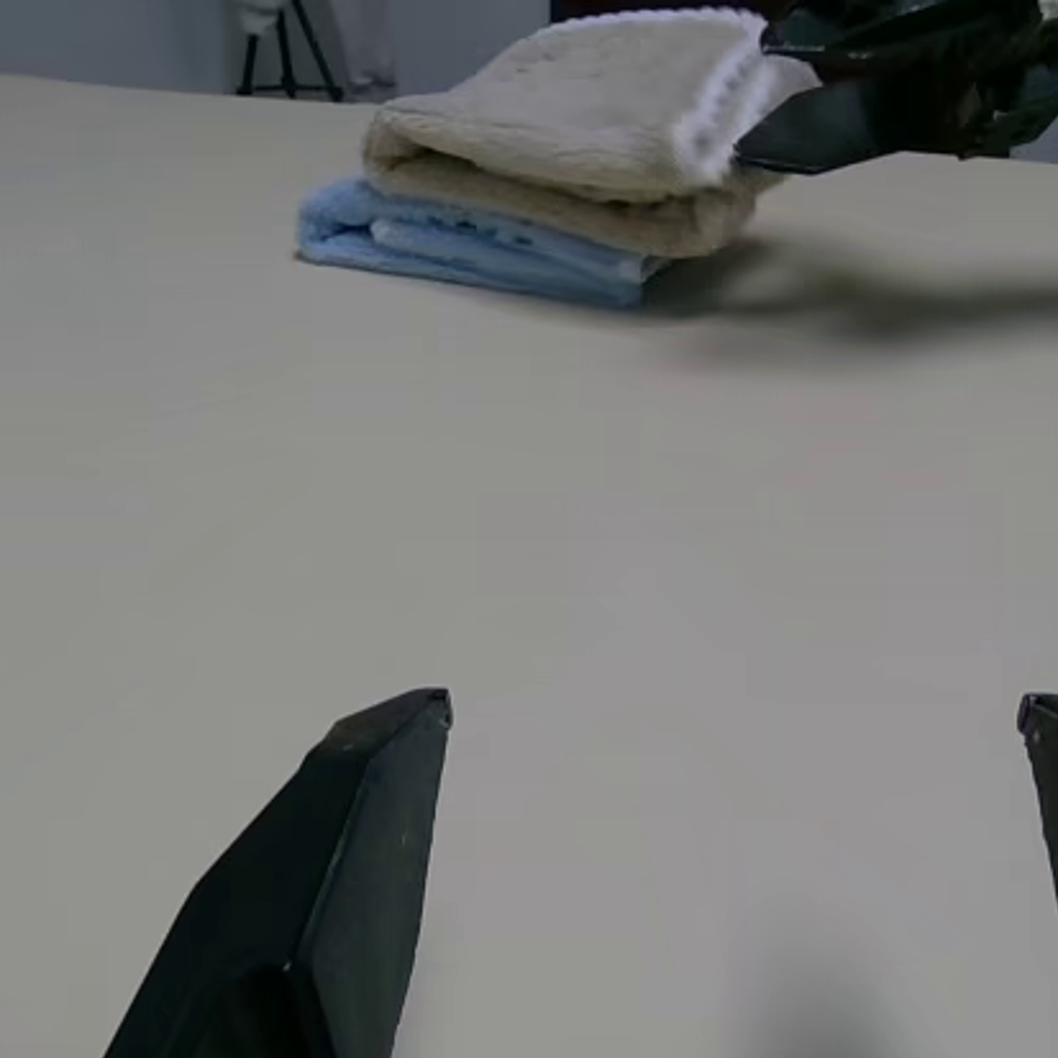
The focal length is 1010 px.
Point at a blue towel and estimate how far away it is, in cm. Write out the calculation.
Pixel: (352, 224)
Opposite edges: (475, 284), (485, 213)
Size in the image = sqrt((485 - 475)^2 + (284 - 213)^2) = 72 px
Physical size: about 3.2 cm
Depth = focal length * physical size / size in the image = 1010 * 3.2 / 72 = 44.9 cm
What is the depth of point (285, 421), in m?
0.355
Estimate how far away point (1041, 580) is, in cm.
28.5
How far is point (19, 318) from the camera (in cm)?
42.5
